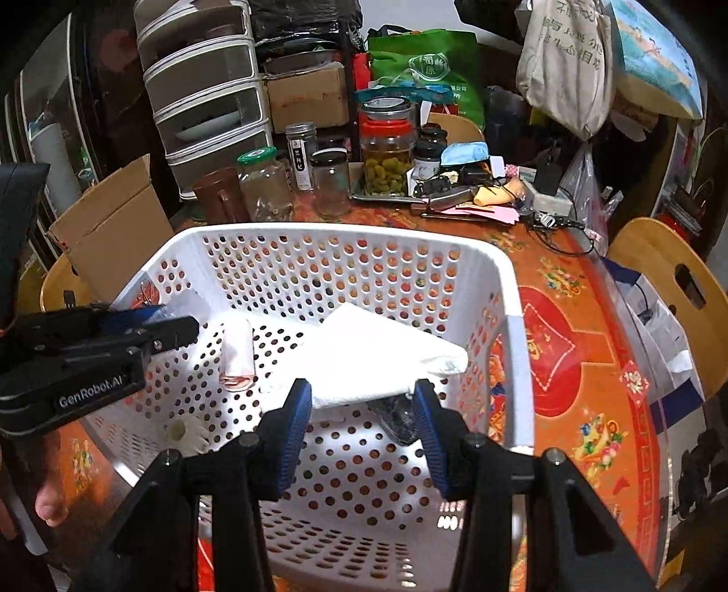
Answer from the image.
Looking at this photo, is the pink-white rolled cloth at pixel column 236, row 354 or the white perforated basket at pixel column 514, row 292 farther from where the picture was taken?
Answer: pink-white rolled cloth
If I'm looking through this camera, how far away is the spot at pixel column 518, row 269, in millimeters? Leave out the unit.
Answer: 333
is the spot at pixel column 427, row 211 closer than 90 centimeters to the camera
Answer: yes
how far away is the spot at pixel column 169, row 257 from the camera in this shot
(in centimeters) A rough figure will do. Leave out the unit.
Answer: 22
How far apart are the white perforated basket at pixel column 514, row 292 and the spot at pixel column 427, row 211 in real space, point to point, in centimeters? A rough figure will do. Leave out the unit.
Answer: 32
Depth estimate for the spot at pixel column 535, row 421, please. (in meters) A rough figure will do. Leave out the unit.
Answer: 0.20
